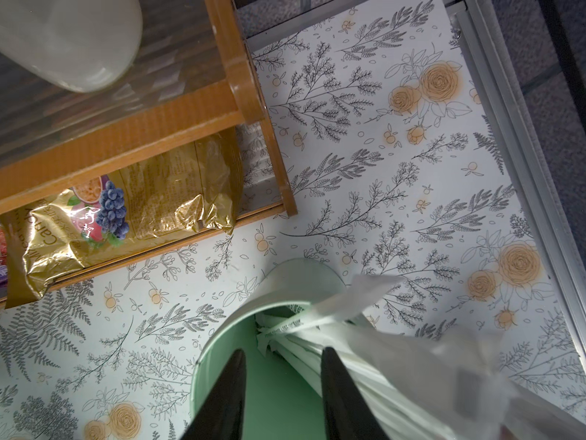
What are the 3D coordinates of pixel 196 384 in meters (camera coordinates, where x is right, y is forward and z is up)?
(-0.050, 0.124, -0.079)

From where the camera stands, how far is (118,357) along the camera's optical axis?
28.0 cm

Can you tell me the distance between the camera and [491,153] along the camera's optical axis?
0.884ft

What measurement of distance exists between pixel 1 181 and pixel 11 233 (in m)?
0.169

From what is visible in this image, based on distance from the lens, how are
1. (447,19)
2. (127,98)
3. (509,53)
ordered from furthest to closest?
(509,53), (447,19), (127,98)

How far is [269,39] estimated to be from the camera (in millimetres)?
286

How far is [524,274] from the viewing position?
0.866 ft

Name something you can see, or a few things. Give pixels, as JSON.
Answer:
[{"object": "green straw cup", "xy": [268, 381]}]

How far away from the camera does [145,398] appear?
0.910ft

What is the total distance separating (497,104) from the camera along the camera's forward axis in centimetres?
29.5

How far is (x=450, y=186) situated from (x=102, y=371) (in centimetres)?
44.4

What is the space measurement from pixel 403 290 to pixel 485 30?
29.5 cm

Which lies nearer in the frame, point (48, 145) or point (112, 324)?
point (48, 145)

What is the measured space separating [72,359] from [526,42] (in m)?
0.634

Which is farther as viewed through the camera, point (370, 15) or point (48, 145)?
point (370, 15)

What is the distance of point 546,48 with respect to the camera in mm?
277

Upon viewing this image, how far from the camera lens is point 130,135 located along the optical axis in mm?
124

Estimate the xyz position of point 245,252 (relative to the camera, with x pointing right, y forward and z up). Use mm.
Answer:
(-54, 278, -35)
